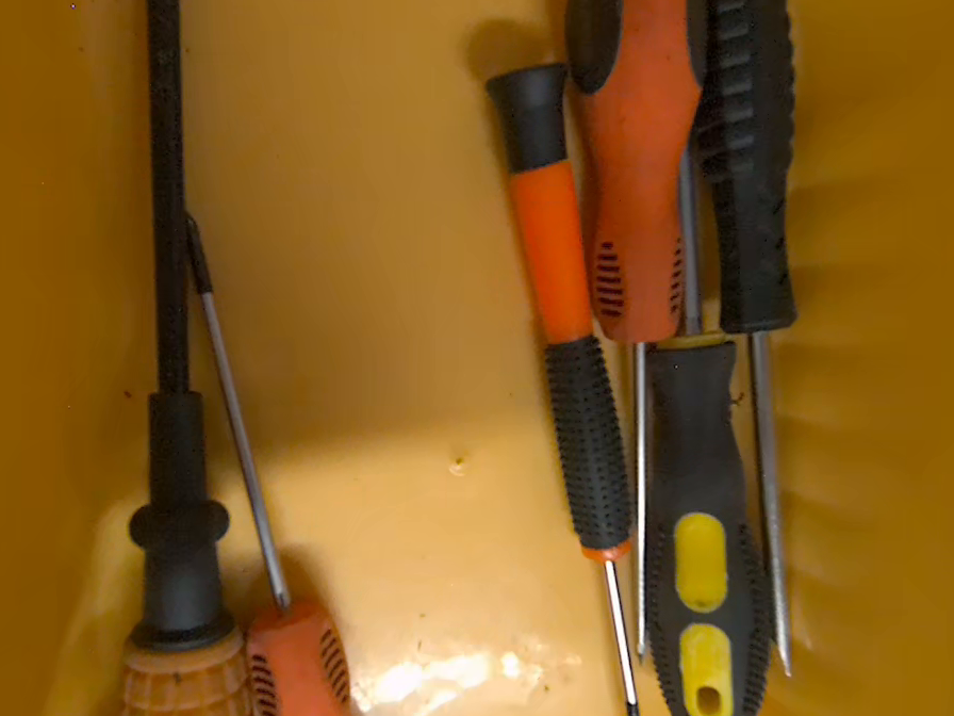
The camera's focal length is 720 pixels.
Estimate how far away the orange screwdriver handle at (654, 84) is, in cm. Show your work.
Real span ≈ 2.2 cm
Opposite edges: (576, 84), (702, 84)
Apparent span = 702 - 576 = 126 px
Depth = focal length × real span / apparent span = 720 × 2.2 / 126 = 12.6 cm
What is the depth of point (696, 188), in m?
0.146
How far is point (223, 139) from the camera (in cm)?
13.1
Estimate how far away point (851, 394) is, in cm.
13.4
